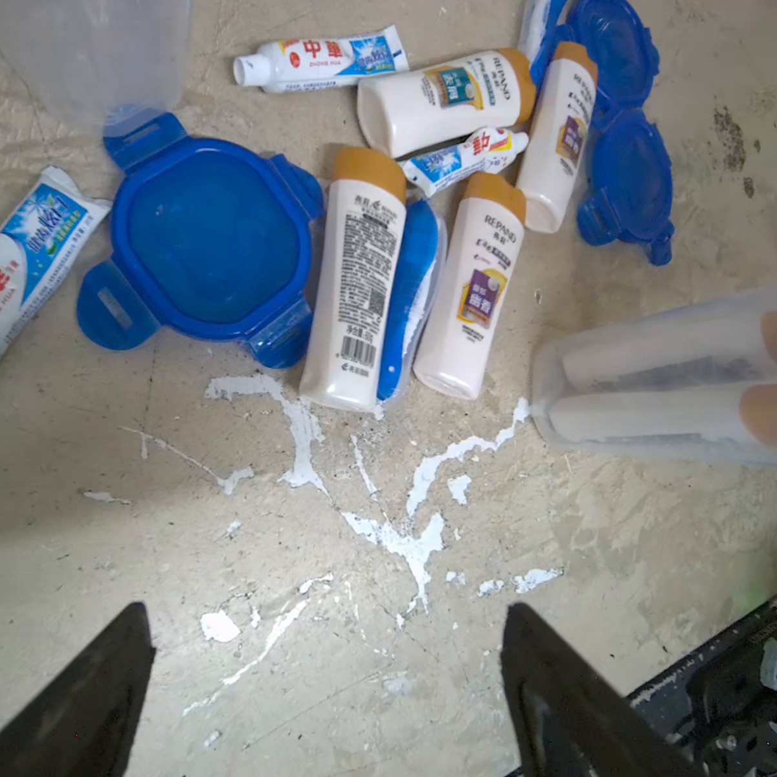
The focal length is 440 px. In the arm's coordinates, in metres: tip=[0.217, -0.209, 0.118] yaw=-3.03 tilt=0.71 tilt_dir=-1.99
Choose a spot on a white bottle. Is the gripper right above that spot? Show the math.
White bottle: at (367, 182)
Spot straight below the gripper: (230, 536)
Gap right in the image ≈ 0.056 m
Gap up in the image ≈ 0.155 m
Image right, in the arm's axes = (cos(yaw), sin(yaw)) = (cos(-3.03), sin(-3.03)) = (-0.994, -0.111)
Image up, in the arm's axes = (-sin(yaw), cos(yaw)) = (0.111, -0.994)
Move = gap right * image right + gap up * image up = 0.056 * (-0.994, -0.111) + 0.155 * (0.111, -0.994) = (-0.038, -0.160) m
New position = tip + move = (0.217, -0.209) + (-0.038, -0.160) = (0.179, -0.369) m
Length of the move = sqrt((-0.038)^2 + (-0.160)^2) = 0.164 m
Lined up (within 0.02 m)? 0.164 >= 0.02, so no
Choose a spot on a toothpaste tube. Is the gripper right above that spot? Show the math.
Toothpaste tube: at (17, 276)
Spot straight below the gripper: (230, 536)
Gap right in the image ≈ -0.084 m
Gap up in the image ≈ 0.096 m
Image right, in the arm's axes = (cos(yaw), sin(yaw)) = (cos(-3.03), sin(-3.03)) = (-0.994, -0.111)
Image up, in the arm's axes = (-sin(yaw), cos(yaw)) = (0.111, -0.994)
Move = gap right * image right + gap up * image up = -0.084 * (-0.994, -0.111) + 0.096 * (0.111, -0.994) = (0.094, -0.086) m
New position = tip + move = (0.217, -0.209) + (0.094, -0.086) = (0.311, -0.295) m
Length of the move = sqrt(0.094^2 + (-0.086)^2) = 0.127 m
Lined up (within 0.02 m)? 0.127 >= 0.02, so no
